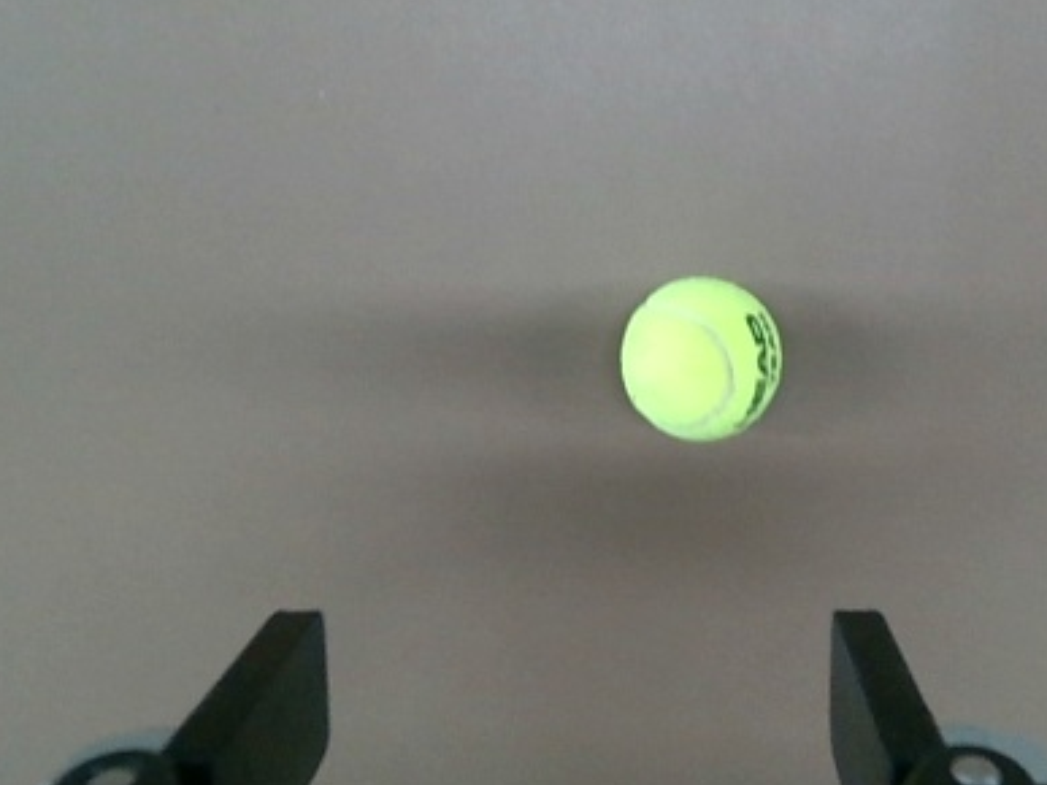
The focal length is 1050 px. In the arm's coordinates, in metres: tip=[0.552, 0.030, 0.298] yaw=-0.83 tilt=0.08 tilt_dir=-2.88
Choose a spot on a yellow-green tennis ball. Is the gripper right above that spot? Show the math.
Yellow-green tennis ball: pixel (699, 345)
Where the gripper would land: (643, 298)
Error right in the image ≈ 0.022 m
Error up in the image ≈ -0.013 m
Image right, in the arm's axes = (cos(yaw), sin(yaw)) = (cos(-0.83), sin(-0.83)) = (0.675, -0.738)
Image up, in the arm's axes = (-sin(yaw), cos(yaw)) = (0.738, 0.675)
Move = error right * image right + error up * image up = 0.022 * (0.675, -0.738) + (-0.013) * (0.738, 0.675) = (0.005, -0.025) m
New position = tip + move = (0.552, 0.030) + (0.005, -0.025) = (0.557, 0.005) m
Distance to move = sqrt(0.005^2 + (-0.025)^2) = 0.025 m
Lined up (within 0.02 m)? 0.025 >= 0.02, so no
